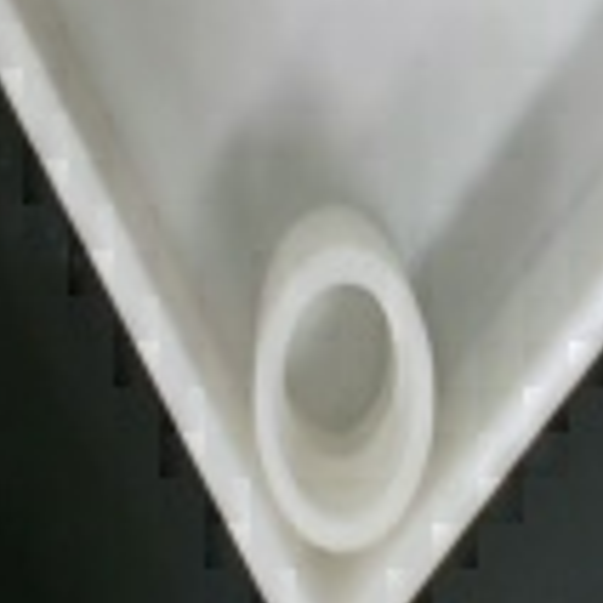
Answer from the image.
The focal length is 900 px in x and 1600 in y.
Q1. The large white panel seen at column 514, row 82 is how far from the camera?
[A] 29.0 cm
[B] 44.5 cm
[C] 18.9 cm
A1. C

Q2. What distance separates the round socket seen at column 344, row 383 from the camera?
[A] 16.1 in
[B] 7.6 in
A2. B

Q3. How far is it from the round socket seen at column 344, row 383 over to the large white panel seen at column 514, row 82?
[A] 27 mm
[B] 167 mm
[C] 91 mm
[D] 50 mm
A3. D

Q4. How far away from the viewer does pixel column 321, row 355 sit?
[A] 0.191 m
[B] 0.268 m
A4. A

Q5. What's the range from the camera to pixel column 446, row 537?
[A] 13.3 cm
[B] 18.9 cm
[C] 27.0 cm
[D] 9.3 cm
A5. B

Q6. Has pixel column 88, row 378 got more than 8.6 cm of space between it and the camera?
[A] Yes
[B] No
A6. A

